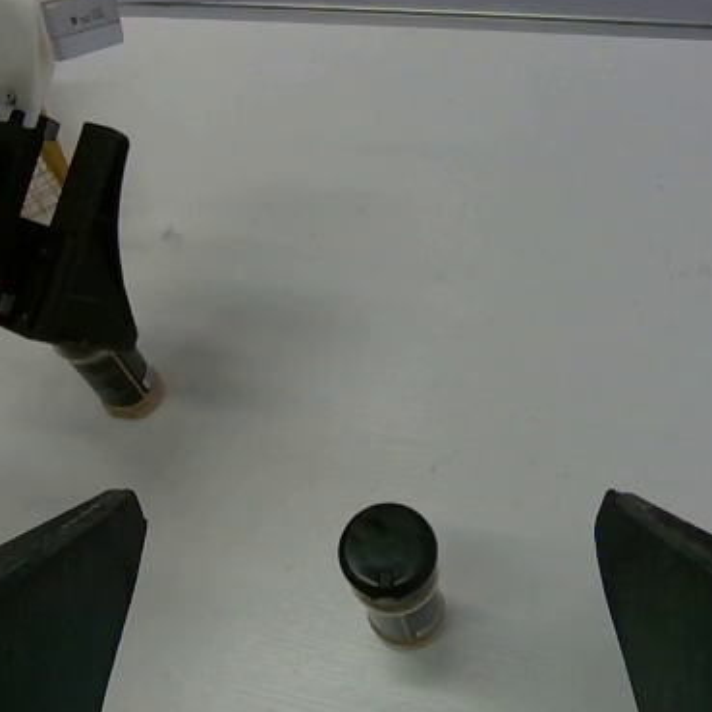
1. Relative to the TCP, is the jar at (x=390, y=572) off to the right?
yes
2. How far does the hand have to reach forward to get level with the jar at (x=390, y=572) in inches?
about 2.6 in
